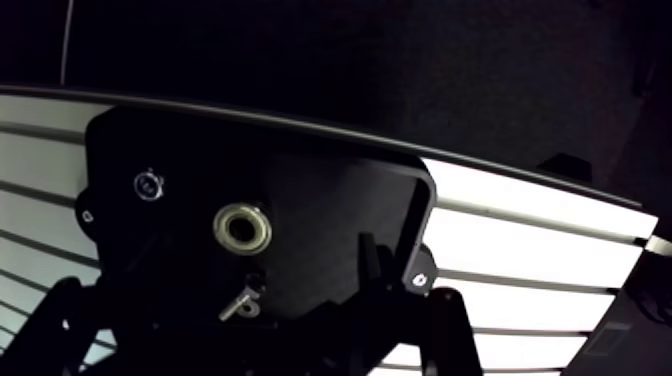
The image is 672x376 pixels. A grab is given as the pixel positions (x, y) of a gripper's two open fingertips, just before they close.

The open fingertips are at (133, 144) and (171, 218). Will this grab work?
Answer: Yes

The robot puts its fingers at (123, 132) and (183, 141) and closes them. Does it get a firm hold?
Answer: No

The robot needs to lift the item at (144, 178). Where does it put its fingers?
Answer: [[128, 157], [177, 206]]

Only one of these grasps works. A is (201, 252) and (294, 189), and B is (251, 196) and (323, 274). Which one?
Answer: A

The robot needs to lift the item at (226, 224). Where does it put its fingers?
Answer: [[200, 207], [289, 240]]

